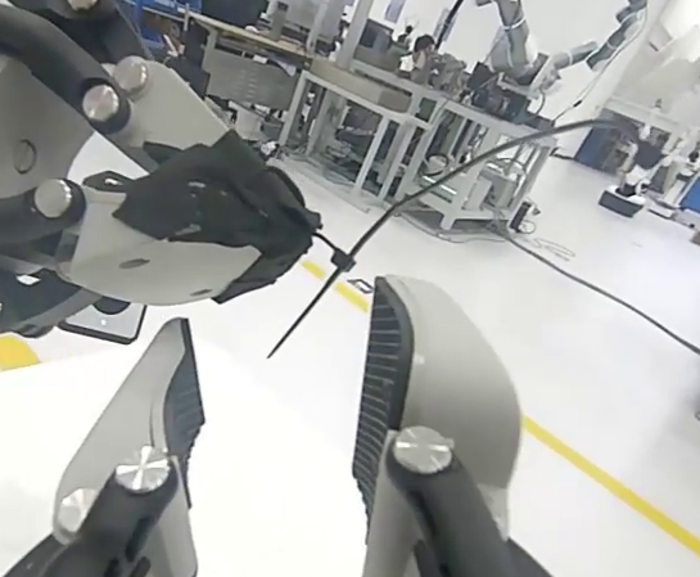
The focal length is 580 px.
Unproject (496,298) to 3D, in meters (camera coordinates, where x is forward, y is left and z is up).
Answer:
(3.340, -0.795, -0.073)

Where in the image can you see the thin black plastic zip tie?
(343, 262)

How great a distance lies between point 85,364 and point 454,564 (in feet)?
1.59

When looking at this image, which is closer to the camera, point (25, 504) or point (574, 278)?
point (25, 504)

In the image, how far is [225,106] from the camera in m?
4.17

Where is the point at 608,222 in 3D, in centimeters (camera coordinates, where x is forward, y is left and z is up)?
(591.6, -244.3, 60.5)

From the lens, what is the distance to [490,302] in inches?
127.58

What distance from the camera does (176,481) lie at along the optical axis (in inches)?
3.19

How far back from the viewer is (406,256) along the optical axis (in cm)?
337.8

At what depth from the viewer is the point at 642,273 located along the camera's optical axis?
16.425ft

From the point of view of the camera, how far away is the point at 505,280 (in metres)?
3.68

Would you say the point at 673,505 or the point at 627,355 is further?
the point at 627,355

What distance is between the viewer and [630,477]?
2191 millimetres

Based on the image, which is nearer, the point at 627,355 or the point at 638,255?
the point at 627,355

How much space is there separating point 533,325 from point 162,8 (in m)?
3.58

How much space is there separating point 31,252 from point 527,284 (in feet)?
12.64

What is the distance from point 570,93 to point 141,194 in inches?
196.04

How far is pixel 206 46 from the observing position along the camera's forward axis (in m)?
3.85
